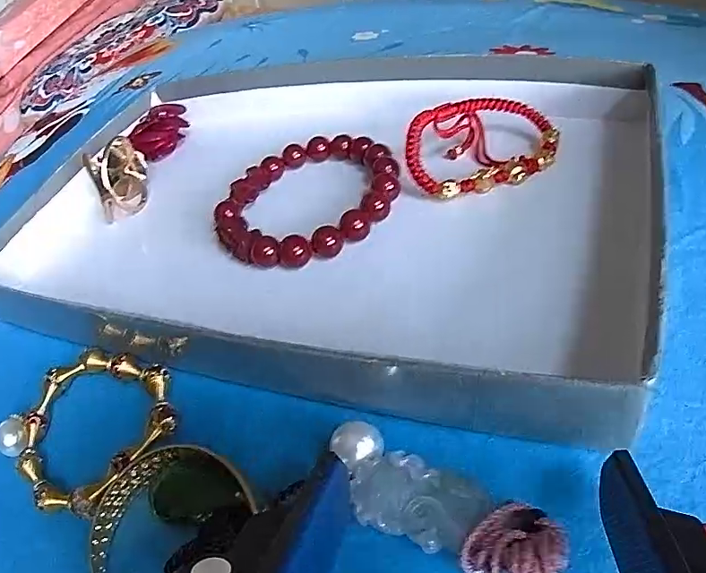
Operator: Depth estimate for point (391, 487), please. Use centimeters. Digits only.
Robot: 12.3
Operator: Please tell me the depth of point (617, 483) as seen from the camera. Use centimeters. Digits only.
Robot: 9.3
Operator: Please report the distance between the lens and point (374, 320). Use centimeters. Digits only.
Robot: 17.5
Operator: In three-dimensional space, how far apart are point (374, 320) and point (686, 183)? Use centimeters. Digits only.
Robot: 13.6
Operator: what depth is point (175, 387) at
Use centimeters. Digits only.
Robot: 18.0
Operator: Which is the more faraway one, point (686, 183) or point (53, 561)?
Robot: point (686, 183)
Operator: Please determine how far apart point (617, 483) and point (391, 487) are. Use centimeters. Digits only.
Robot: 5.3
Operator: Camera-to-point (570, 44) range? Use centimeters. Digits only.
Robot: 30.7
